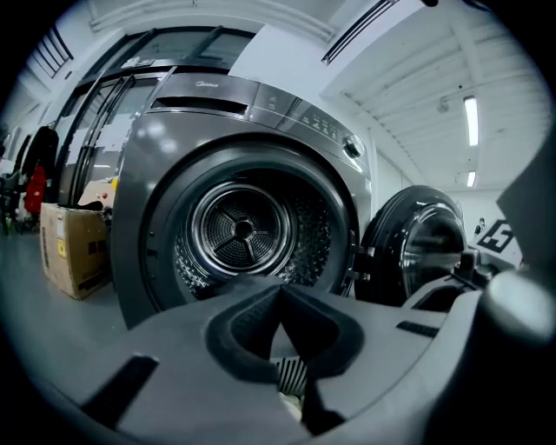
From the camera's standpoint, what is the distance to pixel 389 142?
6.572 ft

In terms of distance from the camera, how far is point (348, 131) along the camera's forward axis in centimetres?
30.3

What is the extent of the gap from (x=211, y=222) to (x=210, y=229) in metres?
0.04

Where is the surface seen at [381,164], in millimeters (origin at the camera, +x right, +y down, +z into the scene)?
(2041, -1118, 2106)

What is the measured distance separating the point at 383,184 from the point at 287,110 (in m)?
2.79

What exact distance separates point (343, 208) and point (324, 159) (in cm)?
12.8

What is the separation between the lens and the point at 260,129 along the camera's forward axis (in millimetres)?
202

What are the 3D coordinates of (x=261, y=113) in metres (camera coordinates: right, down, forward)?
(-0.034, -0.199, 0.202)

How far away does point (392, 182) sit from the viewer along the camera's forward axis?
228.1cm

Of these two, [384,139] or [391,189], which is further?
[391,189]

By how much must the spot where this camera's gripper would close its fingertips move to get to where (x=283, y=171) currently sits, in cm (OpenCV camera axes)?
(0.1, -15.1, 14.1)

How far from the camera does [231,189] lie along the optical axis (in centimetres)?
63.7

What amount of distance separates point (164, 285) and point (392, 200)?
0.54m

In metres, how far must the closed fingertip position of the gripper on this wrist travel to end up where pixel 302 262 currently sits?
0.58

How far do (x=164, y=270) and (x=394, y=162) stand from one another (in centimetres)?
389.9

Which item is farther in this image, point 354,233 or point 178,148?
point 354,233

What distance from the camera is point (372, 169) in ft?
5.76

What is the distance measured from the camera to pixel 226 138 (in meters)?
0.19

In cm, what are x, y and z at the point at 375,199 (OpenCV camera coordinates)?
(147.1, -32.5, 172.9)

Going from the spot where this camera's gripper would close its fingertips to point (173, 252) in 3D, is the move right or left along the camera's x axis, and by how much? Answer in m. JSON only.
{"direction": "left", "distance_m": 0.179}

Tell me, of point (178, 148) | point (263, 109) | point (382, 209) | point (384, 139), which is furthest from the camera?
point (384, 139)

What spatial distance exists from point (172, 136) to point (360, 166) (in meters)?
0.44

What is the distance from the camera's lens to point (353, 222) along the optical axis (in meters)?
0.32

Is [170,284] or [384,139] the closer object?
[170,284]

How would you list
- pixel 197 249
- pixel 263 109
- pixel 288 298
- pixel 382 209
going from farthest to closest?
pixel 197 249 → pixel 382 209 → pixel 263 109 → pixel 288 298

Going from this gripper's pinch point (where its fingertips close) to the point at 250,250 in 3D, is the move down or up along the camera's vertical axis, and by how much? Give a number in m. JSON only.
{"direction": "down", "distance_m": 0.111}

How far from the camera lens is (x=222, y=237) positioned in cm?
64.0
